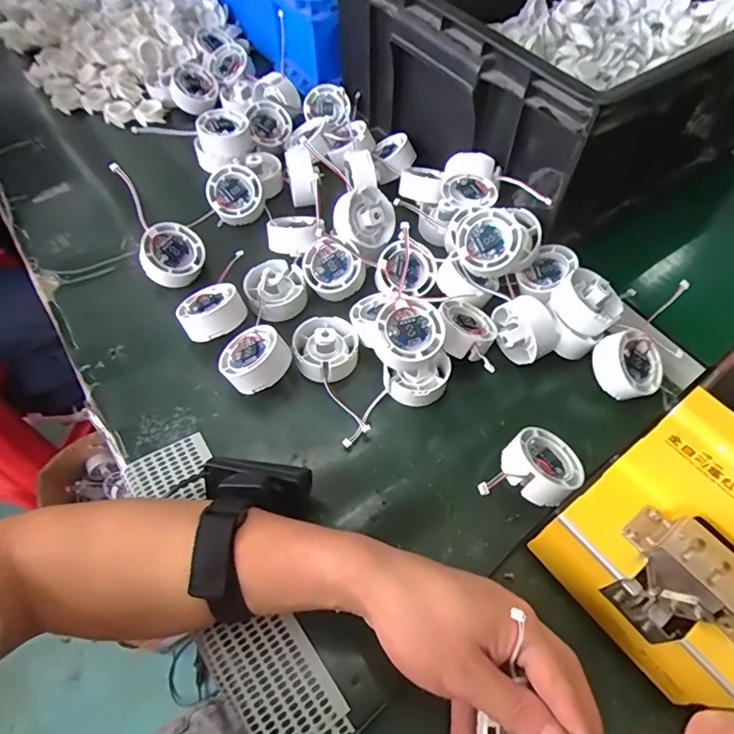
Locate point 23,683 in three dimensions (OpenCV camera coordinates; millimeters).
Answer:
(-644, 595, 948)

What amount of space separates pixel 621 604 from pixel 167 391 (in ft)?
1.187

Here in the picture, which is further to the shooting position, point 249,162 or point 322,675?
point 249,162

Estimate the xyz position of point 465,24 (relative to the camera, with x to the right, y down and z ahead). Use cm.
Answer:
(8.2, -28.4, 42.6)

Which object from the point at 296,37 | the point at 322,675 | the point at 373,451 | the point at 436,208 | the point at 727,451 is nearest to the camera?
the point at 727,451

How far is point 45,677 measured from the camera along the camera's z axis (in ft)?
3.129

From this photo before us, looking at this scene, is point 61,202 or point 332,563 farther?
point 61,202

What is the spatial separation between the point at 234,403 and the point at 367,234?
19.9 centimetres

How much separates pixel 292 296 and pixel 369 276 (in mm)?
76

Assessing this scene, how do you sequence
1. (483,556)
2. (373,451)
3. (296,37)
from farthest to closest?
(296,37) → (373,451) → (483,556)

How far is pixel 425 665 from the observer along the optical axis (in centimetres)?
24.6

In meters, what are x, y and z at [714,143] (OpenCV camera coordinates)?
(0.397, -0.255, 0.576)

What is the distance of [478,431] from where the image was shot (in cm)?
40.4

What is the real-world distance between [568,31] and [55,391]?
3.215 ft

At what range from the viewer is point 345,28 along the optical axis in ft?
1.818

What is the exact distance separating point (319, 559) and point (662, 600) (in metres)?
0.187

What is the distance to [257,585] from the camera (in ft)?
0.902

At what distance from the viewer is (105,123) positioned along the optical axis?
65.4cm

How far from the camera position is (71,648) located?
3.213 ft

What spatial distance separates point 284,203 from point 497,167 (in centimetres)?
24.1

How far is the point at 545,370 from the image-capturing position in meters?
0.436

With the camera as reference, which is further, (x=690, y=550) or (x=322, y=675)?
(x=322, y=675)

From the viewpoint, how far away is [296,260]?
0.494 metres
